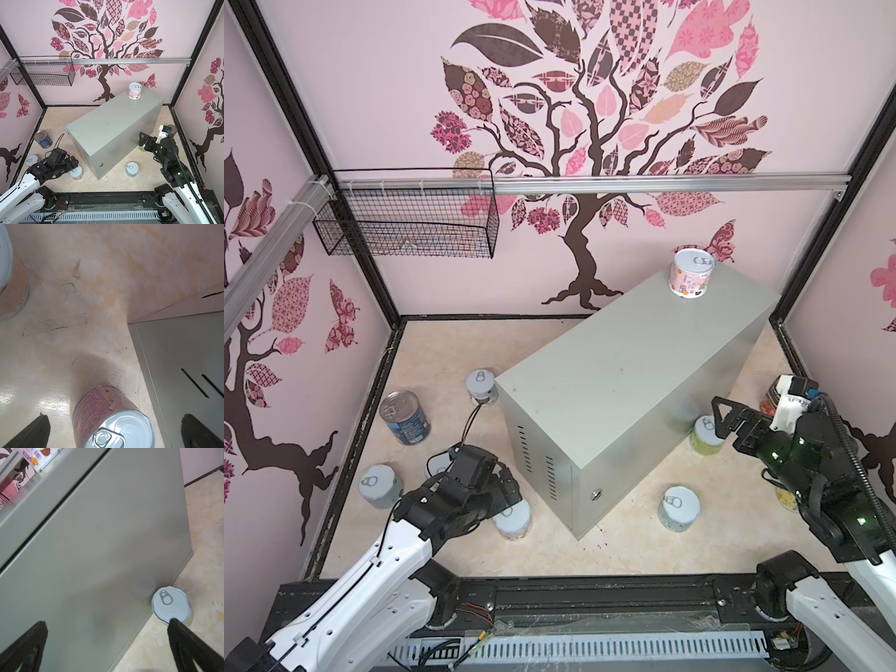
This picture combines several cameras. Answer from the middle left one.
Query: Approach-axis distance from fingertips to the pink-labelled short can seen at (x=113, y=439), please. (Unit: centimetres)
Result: 1.5 cm
